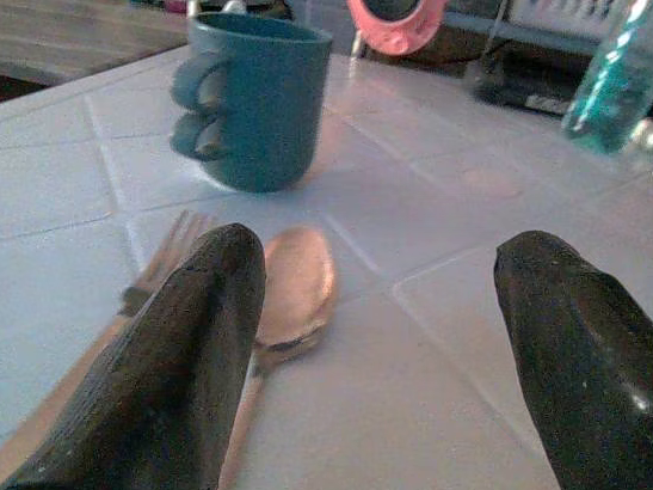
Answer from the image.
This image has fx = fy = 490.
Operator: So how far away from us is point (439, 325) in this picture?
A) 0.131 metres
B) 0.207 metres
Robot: B
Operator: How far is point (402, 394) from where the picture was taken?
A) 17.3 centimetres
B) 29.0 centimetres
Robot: A
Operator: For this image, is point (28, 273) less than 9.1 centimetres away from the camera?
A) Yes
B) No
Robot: B
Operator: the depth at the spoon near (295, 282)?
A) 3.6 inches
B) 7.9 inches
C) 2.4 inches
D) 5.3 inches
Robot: B
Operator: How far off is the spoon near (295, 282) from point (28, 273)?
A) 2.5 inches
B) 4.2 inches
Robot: B
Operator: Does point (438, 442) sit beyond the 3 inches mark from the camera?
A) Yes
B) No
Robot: A
